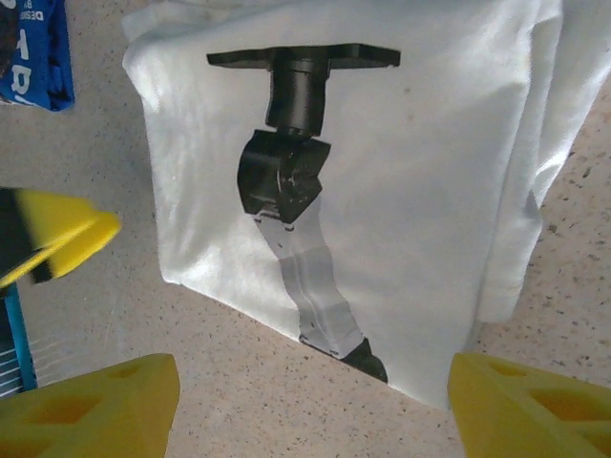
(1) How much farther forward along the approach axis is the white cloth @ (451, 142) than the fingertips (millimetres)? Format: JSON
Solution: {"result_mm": 127}
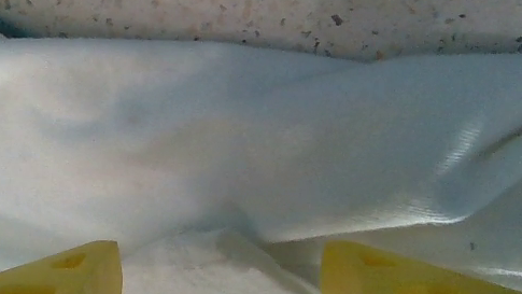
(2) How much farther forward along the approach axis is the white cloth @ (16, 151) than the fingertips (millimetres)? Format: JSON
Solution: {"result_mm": 51}
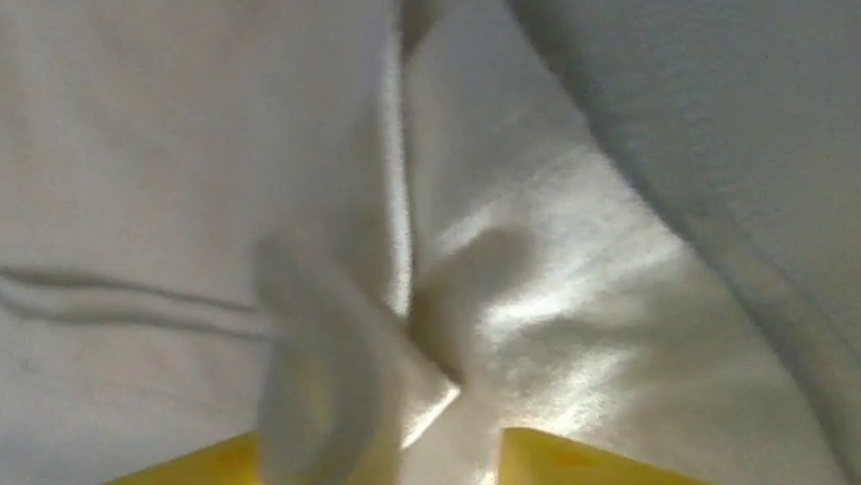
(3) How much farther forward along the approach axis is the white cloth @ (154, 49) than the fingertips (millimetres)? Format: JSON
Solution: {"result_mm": 38}
